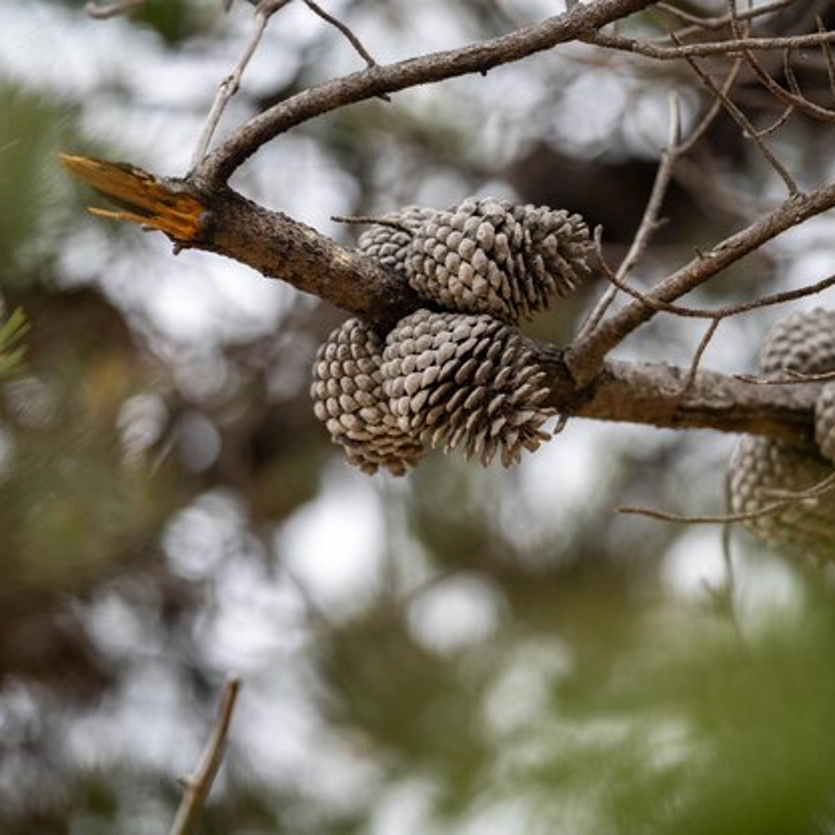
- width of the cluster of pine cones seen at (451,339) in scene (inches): 3.7
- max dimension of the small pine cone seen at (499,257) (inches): 2.7
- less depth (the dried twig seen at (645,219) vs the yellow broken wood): yellow broken wood
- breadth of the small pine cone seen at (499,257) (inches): 1.7
